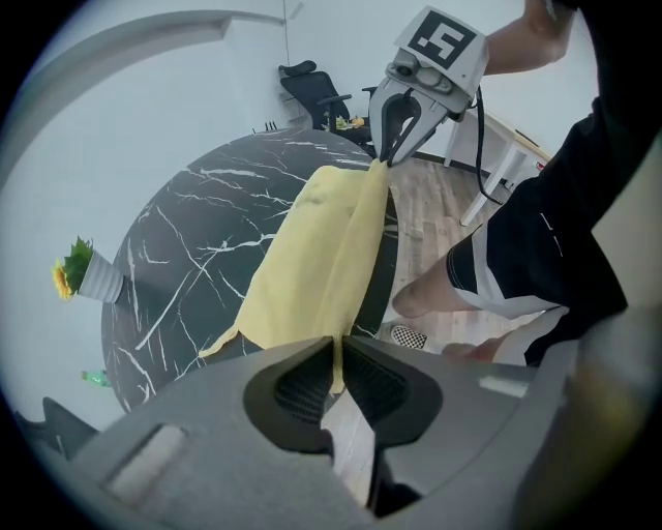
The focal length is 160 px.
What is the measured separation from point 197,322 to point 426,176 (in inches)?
71.61

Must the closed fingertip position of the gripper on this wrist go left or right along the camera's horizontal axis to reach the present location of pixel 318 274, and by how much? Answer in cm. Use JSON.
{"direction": "left", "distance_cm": 2.2}

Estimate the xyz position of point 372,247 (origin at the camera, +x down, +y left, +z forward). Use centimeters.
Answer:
(-1.4, -3.9, 14.8)

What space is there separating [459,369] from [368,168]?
28.0cm

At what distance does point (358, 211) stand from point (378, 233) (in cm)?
3.3

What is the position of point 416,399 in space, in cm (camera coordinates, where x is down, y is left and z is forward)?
(4.8, -2.9, 4.1)

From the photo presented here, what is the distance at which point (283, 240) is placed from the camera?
170 millimetres

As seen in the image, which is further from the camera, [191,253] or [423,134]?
[191,253]

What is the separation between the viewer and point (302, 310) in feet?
0.453

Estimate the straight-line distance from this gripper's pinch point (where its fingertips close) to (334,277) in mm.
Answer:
49

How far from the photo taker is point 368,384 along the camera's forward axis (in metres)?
0.078

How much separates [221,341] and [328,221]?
0.175m

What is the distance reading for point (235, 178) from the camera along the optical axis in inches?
10.73

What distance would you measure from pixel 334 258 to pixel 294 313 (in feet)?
0.213

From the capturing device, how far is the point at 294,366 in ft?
0.214

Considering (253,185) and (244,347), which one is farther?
(253,185)

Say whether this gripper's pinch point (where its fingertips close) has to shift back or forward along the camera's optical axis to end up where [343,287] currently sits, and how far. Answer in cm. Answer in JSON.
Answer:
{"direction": "forward", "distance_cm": 2.3}

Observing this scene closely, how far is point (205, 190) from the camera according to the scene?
0.888 feet

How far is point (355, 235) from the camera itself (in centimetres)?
15.2

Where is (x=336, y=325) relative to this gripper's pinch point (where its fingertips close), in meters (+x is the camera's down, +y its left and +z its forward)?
(-0.002, 0.005, 0.011)

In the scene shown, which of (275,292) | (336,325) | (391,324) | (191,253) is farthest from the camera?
(391,324)

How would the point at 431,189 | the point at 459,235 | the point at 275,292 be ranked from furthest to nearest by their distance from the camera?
the point at 431,189 > the point at 459,235 > the point at 275,292

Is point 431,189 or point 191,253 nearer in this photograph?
point 191,253

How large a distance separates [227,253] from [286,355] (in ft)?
0.555

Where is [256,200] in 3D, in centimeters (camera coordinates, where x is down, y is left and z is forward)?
(-10.0, 12.3, 22.6)

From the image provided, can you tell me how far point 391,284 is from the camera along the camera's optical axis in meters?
0.147

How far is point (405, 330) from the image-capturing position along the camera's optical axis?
0.713m
